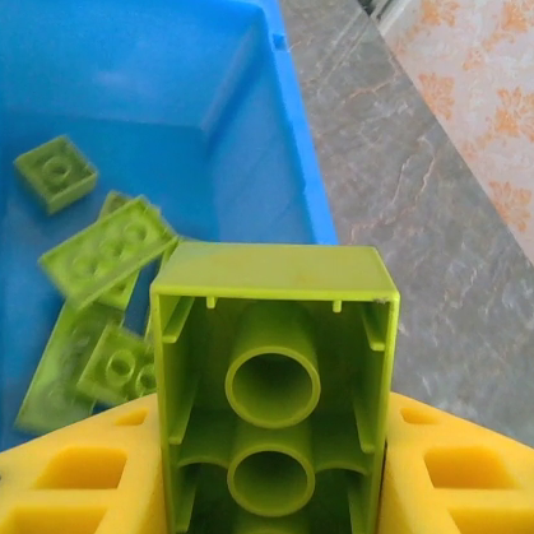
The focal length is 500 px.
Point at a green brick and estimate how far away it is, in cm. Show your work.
Location: (55, 170)
Edges: (39, 146), (77, 199)
Size in the image = √((77 - 39)² + (199 - 146)²) = 65 px
Physical size ≈ 3.5 cm
Depth = focal length · physical size / size in the image = 500 · 3.5 / 65 = 26.9 cm
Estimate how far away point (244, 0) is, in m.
0.268
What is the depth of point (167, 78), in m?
0.308
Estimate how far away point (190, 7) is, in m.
0.263
